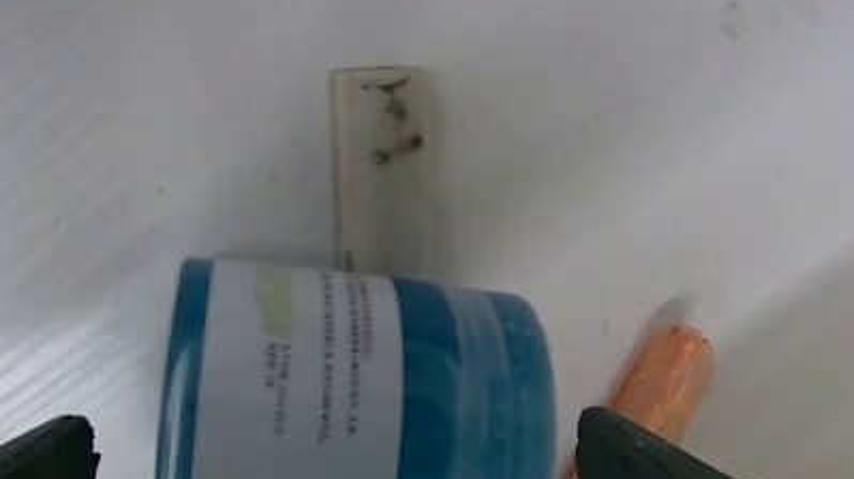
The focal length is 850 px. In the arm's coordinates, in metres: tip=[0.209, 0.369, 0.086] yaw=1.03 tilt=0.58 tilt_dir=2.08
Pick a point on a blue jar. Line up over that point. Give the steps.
Blue jar: at (356, 424)
Spot straight below the gripper: (334, 433)
Offset right in the image ≈ 0.003 m
Offset up in the image ≈ 0.003 m
Image right, in the arm's axes = (cos(yaw), sin(yaw)) = (cos(1.03), sin(1.03)) = (0.515, 0.857)
Image up, in the arm's axes = (-sin(yaw), cos(yaw)) = (-0.857, 0.515)
Move = offset right * image right + offset up * image up = 0.003 * (0.515, 0.857) + 0.003 * (-0.857, 0.515) = (-0.001, 0.004) m
Target = tip + move = (0.209, 0.369) + (-0.001, 0.004) = (0.208, 0.373) m
Length of the move = sqrt((-0.001)^2 + 0.004^2) = 0.004 m
Lined up before moving (within 0.02 m)? 0.004 < 0.02, so yes
